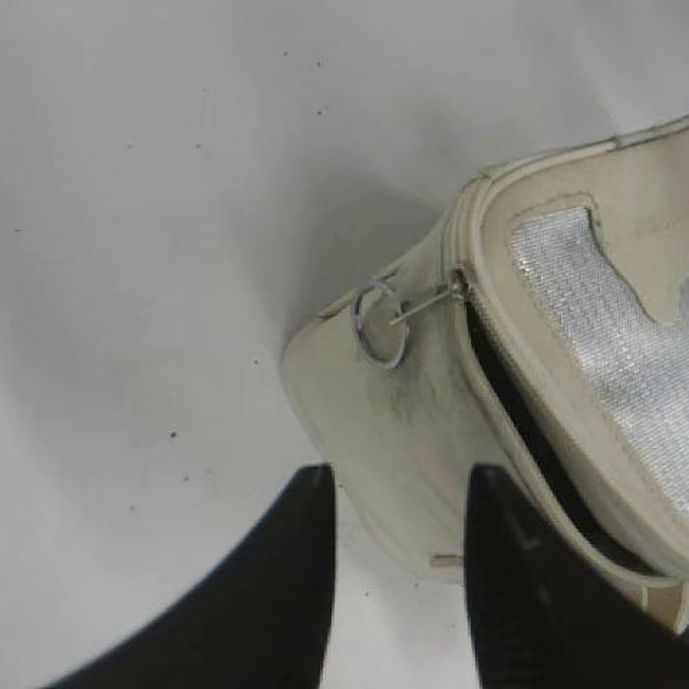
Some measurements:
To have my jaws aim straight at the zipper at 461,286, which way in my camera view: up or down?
Camera frame says up.

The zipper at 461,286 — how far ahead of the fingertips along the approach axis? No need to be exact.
Still 9 cm.

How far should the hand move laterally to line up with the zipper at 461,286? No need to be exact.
Should be 2 cm right.

